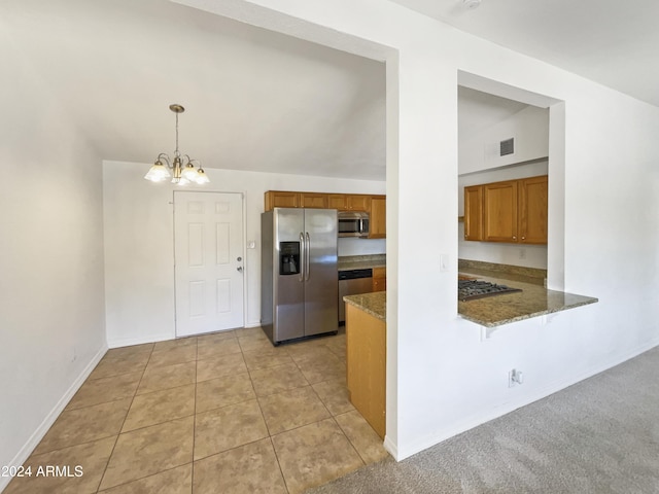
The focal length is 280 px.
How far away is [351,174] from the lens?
15.1ft

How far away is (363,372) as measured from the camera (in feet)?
7.11

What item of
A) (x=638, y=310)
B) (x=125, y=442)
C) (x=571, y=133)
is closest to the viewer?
(x=125, y=442)

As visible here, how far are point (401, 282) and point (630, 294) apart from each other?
2992mm

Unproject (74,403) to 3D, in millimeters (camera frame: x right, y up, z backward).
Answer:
(-2192, -1351, -2385)

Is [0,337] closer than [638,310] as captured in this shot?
Yes

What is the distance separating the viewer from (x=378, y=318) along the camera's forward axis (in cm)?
190

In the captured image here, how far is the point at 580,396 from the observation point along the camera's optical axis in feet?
7.69

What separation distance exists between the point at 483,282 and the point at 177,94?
3.27 m

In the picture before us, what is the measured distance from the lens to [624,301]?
2840 mm

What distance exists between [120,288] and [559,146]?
5061 millimetres

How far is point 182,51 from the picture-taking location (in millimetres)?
1932

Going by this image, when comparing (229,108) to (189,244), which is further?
(189,244)

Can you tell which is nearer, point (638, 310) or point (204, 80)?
point (204, 80)

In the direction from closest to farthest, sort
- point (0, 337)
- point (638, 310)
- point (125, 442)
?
point (0, 337) → point (125, 442) → point (638, 310)

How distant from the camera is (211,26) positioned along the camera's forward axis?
1.75 m

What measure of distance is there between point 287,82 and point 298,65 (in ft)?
0.70

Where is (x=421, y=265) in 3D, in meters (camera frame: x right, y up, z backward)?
(0.58, -0.11, -1.73)

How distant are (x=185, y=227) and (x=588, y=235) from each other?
4.58 meters

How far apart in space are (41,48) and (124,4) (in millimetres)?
774

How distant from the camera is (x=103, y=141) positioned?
9.91 feet

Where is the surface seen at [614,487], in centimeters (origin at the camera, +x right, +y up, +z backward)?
(158, -134, -154)

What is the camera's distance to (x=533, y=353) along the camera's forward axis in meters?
2.26
